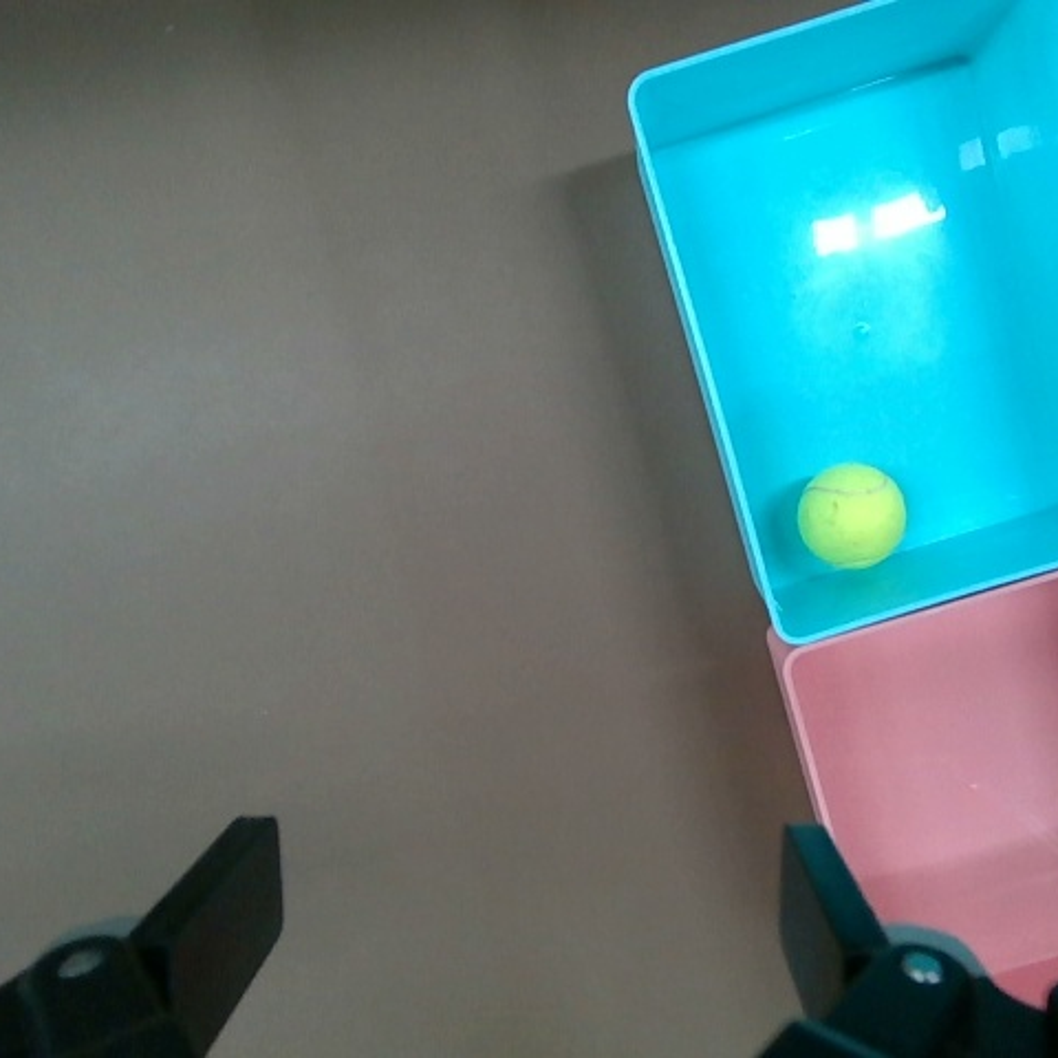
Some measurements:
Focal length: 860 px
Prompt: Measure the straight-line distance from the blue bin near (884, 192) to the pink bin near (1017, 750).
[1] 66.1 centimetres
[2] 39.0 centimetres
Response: 2

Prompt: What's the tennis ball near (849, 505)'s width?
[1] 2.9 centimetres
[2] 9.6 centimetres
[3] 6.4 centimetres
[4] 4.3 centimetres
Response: 3

